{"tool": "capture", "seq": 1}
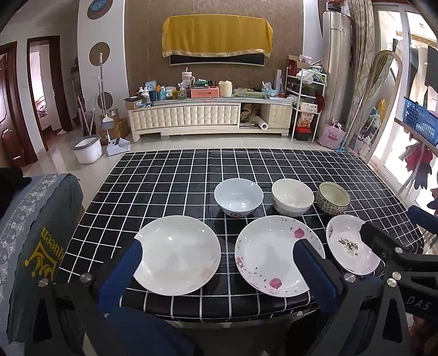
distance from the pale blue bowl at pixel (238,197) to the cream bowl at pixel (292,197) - 14.8 centimetres.
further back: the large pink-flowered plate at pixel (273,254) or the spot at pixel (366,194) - The spot at pixel (366,194).
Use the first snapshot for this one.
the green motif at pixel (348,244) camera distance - 32.6 centimetres.
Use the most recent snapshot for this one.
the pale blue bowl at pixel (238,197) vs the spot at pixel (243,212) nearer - The spot at pixel (243,212).
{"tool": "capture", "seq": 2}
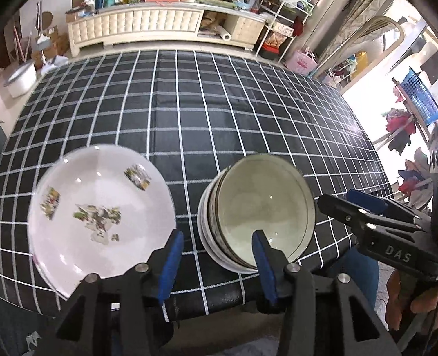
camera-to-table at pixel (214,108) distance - 31.4 centimetres.
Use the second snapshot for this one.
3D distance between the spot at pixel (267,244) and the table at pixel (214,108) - 27.8 centimetres.
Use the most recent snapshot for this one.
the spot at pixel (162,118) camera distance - 27.4 centimetres.
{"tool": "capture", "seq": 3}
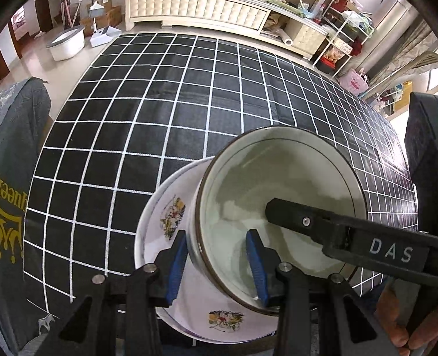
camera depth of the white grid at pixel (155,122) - 23.2 centimetres.
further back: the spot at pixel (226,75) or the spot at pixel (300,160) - The spot at pixel (226,75).
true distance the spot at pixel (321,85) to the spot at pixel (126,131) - 49.5 centimetres.
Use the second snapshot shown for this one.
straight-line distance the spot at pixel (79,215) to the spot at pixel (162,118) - 19.8 centimetres.
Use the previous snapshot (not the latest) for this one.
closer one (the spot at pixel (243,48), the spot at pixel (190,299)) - The spot at pixel (190,299).
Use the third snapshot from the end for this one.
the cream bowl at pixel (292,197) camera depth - 44.8 centimetres.
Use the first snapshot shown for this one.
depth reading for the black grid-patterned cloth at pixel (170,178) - 53.9 centimetres.
